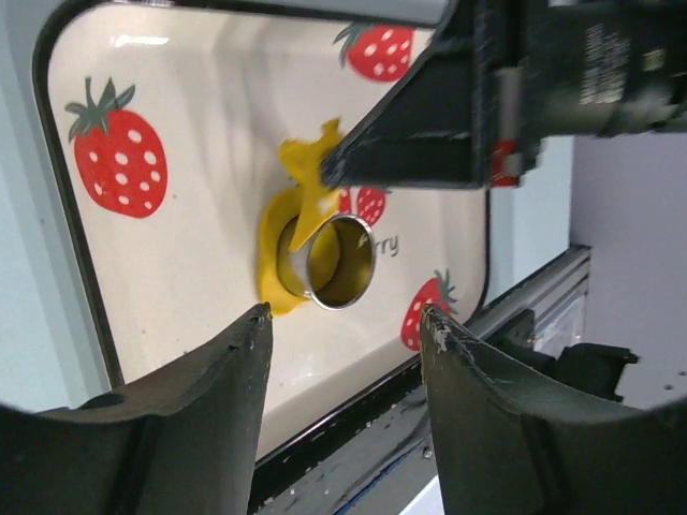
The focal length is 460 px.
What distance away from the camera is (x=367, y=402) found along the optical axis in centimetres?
38.2

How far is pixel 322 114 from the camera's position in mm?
301

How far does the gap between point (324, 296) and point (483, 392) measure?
0.754 ft

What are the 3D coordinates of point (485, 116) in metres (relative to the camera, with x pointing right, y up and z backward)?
(0.060, 0.060, -0.194)

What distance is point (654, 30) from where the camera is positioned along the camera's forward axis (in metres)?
0.179

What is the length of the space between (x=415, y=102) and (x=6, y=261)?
0.192 metres

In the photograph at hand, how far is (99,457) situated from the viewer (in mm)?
50

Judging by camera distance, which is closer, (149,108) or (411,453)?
(149,108)

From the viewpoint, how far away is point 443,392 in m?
0.111

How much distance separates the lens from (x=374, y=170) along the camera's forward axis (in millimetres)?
227

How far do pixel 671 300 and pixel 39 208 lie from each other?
75.7 centimetres

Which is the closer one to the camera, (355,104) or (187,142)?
(187,142)

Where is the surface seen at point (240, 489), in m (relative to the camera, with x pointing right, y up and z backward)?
(-0.024, -0.054, -0.107)

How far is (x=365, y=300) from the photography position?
358 millimetres

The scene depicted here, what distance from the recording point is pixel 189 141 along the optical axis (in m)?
0.241

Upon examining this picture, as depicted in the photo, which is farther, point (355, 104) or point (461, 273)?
point (461, 273)

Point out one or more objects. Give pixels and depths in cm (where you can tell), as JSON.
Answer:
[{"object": "ring", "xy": [337, 263]}, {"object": "lifted strip", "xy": [304, 178], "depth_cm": 24.8}]

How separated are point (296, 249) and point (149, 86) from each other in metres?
0.113
